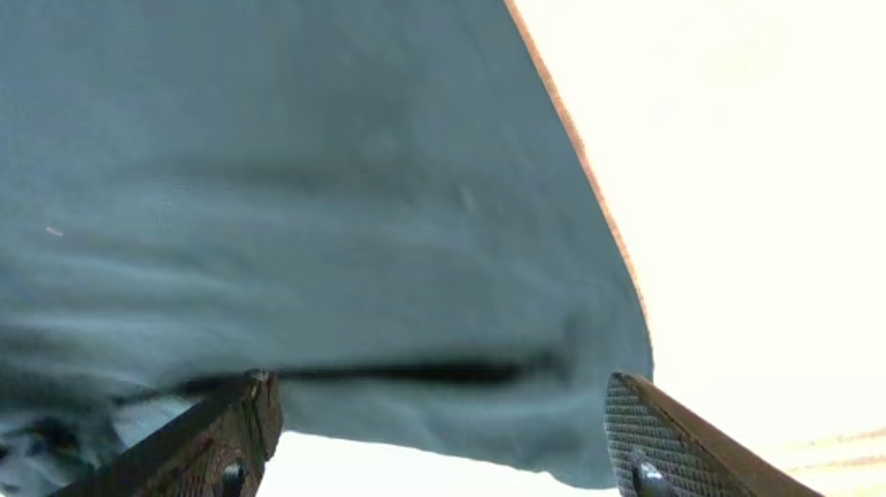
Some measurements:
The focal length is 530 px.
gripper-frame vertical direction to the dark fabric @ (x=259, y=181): down
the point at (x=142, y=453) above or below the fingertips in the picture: below
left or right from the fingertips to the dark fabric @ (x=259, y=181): left
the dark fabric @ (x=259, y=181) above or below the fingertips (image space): above
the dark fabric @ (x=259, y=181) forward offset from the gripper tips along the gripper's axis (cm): 15.4
